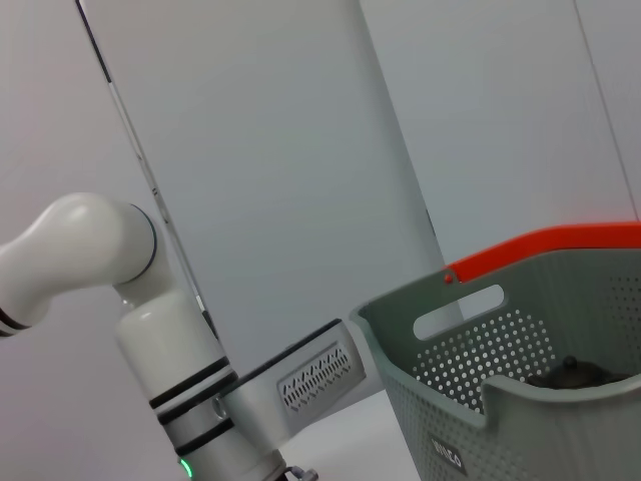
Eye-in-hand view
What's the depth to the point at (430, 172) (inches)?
34.4

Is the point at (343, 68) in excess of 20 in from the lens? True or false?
true

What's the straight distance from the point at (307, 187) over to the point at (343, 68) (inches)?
7.0

